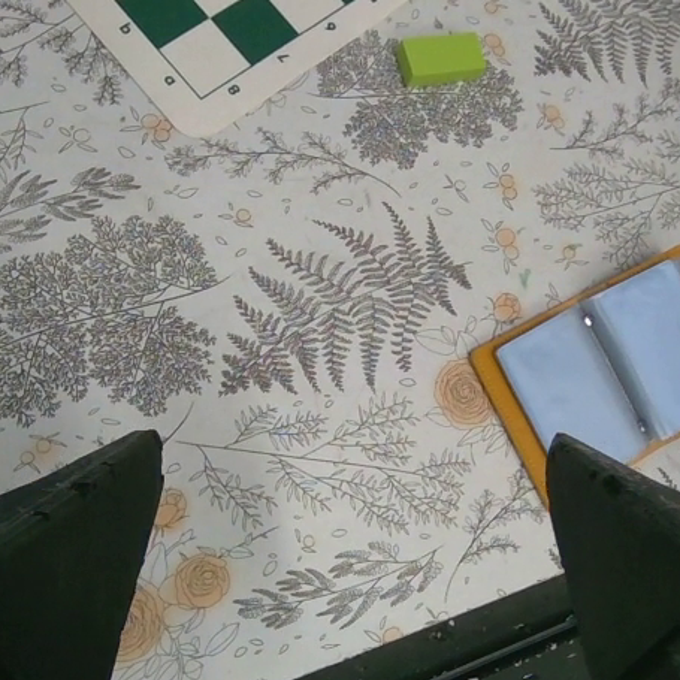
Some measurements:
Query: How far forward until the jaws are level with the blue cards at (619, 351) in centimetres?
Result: 16.7
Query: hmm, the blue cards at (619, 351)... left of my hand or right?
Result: right
